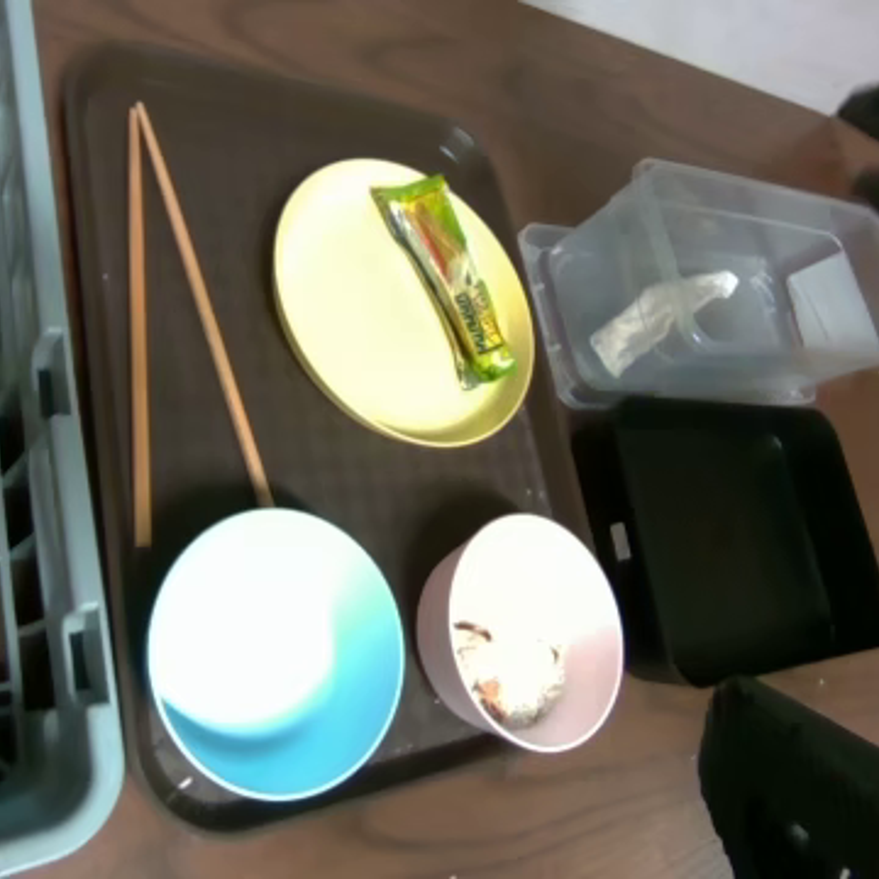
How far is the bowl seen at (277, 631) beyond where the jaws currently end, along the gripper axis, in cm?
~22.8 cm

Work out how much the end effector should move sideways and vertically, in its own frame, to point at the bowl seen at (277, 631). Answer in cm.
2.4 cm to the left; 17.5 cm down

